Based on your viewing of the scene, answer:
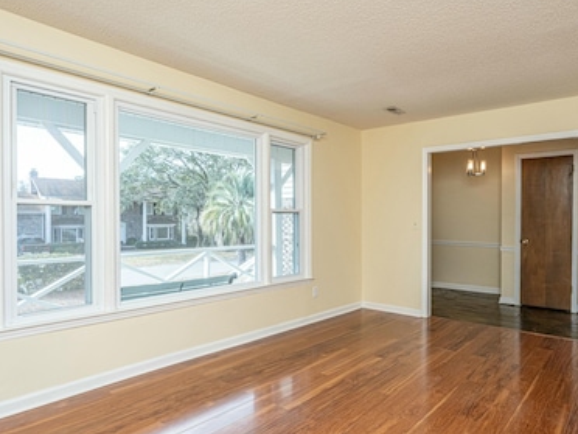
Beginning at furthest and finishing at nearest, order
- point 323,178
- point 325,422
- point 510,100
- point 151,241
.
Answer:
point 323,178, point 510,100, point 151,241, point 325,422

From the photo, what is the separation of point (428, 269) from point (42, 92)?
14.5ft

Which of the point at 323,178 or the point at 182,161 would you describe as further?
the point at 323,178

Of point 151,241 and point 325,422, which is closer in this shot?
point 325,422

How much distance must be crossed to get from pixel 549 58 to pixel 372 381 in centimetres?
285

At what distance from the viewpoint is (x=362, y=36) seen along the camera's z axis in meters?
2.89

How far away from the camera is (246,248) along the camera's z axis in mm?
4415

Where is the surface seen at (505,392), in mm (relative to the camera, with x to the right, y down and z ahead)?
(1561, 1265, 2853)

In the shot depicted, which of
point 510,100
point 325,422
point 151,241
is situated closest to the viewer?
point 325,422

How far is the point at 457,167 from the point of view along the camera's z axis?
7254 millimetres

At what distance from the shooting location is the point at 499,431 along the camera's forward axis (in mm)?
2323

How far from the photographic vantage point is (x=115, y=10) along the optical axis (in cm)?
266

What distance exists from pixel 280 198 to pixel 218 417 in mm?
2675

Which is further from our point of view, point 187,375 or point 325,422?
point 187,375

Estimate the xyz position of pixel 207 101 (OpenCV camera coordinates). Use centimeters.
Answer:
(-72, -102, 381)

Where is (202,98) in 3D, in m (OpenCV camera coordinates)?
(-0.75, -1.03, 3.77)

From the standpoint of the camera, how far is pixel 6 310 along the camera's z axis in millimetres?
2713

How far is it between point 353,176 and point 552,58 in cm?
286

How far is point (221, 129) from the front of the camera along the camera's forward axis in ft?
13.4

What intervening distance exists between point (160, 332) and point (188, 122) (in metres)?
1.84

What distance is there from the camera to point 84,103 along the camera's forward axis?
3165 mm

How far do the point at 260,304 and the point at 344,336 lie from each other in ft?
3.15

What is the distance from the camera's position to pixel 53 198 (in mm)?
2984
